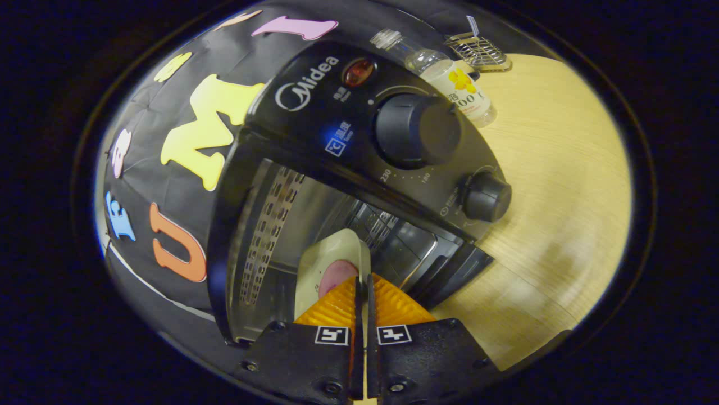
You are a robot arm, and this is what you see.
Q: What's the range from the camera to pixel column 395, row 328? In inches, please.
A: 2.4
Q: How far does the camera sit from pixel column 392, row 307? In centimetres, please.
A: 8.7
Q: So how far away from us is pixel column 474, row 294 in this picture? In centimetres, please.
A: 13.6
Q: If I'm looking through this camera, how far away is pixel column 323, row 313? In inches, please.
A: 3.2
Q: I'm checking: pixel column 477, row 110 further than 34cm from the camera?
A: no
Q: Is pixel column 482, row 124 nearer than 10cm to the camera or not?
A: no
